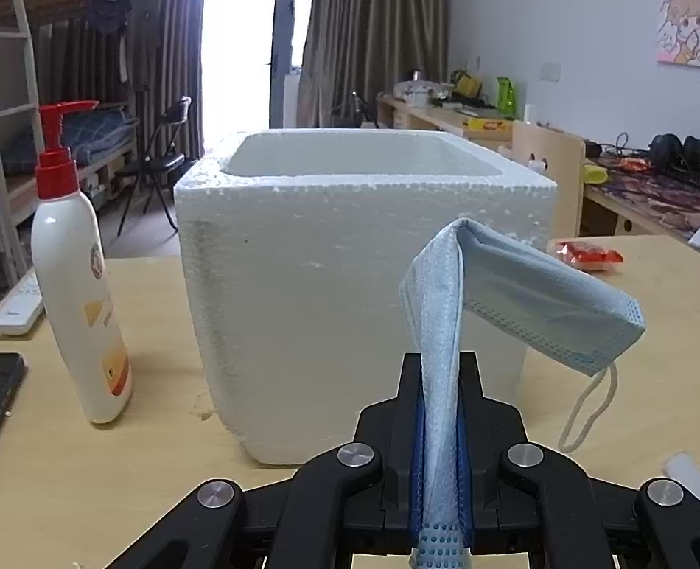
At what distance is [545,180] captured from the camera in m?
0.201

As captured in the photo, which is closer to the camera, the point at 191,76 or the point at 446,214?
the point at 446,214

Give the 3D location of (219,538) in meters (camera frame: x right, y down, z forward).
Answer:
(-0.023, 0.042, 0.065)

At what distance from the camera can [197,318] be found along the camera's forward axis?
204 mm

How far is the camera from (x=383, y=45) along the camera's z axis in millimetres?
3253

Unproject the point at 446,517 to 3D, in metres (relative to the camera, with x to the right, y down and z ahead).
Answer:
(0.017, 0.047, 0.081)

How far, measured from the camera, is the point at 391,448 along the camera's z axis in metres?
0.087

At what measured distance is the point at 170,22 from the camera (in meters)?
2.958

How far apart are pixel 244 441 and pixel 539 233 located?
19.1 centimetres

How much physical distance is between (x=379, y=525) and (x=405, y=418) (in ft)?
0.096

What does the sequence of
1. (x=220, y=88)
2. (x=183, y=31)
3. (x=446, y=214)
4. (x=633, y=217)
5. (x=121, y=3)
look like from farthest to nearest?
1. (x=220, y=88)
2. (x=183, y=31)
3. (x=121, y=3)
4. (x=633, y=217)
5. (x=446, y=214)

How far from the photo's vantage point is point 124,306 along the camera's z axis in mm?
410

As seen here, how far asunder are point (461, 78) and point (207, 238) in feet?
9.442

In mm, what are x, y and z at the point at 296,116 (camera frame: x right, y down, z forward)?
(-470, -1347, 3507)

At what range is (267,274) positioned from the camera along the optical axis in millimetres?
193

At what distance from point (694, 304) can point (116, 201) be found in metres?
3.461

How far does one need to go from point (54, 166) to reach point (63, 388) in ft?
0.570

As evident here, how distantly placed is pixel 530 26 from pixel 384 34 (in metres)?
1.526

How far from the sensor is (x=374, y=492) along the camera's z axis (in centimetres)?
7.8

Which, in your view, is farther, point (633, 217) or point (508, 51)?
point (508, 51)

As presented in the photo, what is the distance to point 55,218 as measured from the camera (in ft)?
0.719

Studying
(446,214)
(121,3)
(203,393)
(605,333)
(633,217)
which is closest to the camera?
(605,333)

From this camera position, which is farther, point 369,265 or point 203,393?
point 203,393
